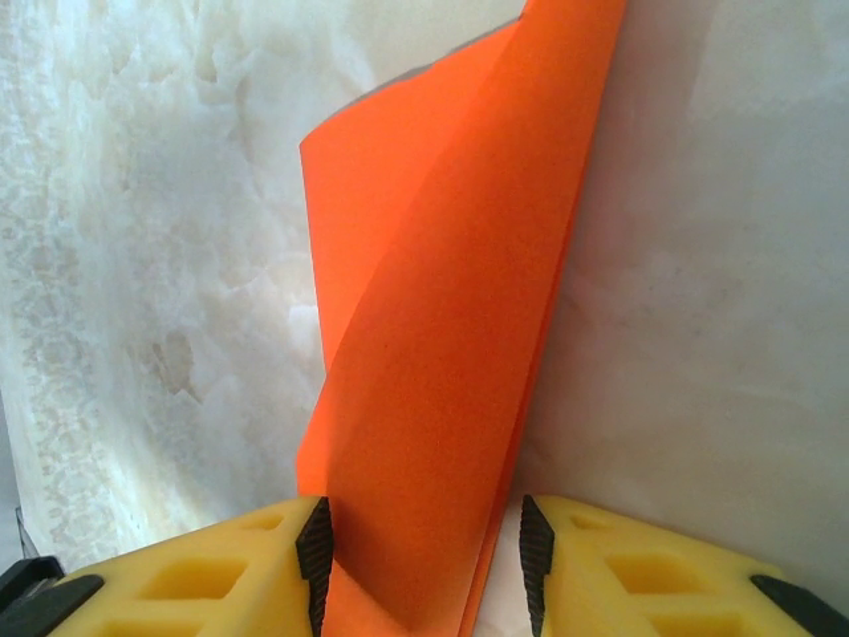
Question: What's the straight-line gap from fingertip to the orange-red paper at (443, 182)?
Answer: The gap is 0.059 m.

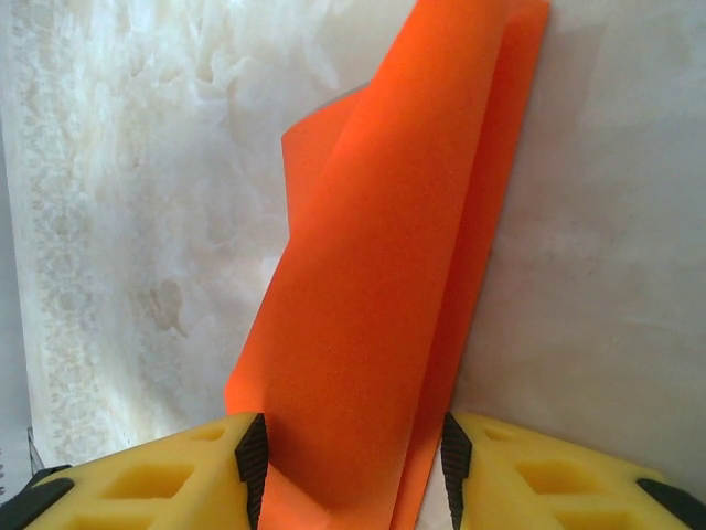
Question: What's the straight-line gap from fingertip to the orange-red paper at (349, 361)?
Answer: The gap is 0.015 m.

